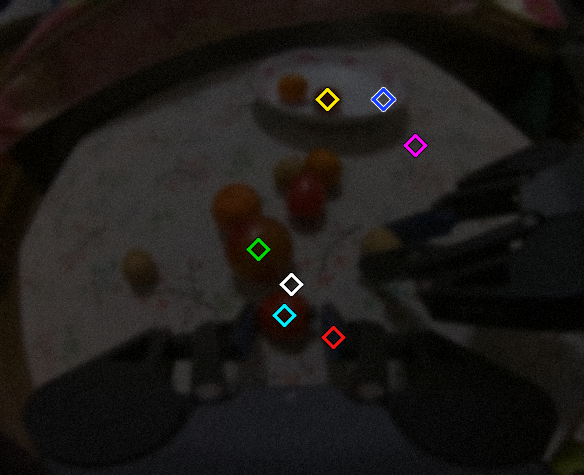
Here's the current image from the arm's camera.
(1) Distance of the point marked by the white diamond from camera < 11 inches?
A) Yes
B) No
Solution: A) Yes
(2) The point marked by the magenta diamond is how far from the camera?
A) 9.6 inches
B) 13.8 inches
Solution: A) 9.6 inches
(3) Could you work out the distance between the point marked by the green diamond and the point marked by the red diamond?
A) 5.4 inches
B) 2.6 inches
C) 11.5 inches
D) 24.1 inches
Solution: B) 2.6 inches
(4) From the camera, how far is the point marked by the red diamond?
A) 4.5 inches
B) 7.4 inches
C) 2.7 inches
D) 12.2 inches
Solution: A) 4.5 inches
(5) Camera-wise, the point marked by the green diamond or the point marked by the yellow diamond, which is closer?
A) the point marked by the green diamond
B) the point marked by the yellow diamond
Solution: A) the point marked by the green diamond
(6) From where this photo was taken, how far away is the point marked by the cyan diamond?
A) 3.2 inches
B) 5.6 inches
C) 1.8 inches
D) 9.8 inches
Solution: B) 5.6 inches
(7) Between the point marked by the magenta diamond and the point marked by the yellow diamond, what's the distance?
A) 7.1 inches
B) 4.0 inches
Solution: B) 4.0 inches
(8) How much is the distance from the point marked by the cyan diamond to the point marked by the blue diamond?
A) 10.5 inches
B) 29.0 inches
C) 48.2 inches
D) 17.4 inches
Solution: A) 10.5 inches
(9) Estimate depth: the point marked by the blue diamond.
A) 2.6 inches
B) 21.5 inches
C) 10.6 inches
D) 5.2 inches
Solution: C) 10.6 inches
